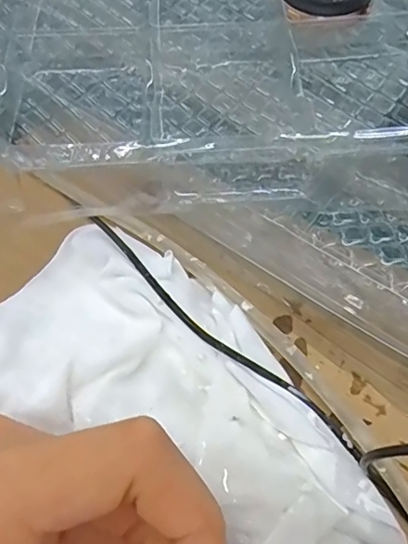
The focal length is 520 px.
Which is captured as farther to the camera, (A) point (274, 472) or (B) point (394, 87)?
(B) point (394, 87)

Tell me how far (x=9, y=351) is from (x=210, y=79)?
13.9 cm

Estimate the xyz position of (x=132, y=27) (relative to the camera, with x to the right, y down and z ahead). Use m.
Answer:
(-0.034, -0.116, 0.240)

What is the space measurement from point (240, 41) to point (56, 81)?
8.6 cm

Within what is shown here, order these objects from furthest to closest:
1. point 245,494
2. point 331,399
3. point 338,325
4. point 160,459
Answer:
1. point 338,325
2. point 331,399
3. point 245,494
4. point 160,459

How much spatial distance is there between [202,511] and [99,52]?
195 mm

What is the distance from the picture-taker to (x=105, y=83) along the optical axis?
221mm

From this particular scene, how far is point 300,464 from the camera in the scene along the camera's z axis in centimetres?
17.1

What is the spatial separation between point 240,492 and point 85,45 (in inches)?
7.79

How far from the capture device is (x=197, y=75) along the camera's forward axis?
22.3cm

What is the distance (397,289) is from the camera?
0.595 feet

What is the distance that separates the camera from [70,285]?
0.214 m

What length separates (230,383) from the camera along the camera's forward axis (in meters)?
0.179

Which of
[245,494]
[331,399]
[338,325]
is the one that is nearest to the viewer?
[245,494]

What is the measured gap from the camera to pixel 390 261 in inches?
7.38

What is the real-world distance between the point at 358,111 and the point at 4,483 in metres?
0.182

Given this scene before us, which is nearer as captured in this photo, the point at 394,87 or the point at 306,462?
the point at 306,462

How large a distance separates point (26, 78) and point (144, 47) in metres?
0.054

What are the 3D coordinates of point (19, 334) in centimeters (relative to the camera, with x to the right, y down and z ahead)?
(-7.0, 2.4, 19.8)

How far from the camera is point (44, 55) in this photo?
22.8cm

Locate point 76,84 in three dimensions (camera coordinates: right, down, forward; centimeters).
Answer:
(-5.5, -8.1, 22.0)

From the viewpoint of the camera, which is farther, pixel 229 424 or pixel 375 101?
pixel 375 101

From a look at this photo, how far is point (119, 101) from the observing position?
0.710 feet
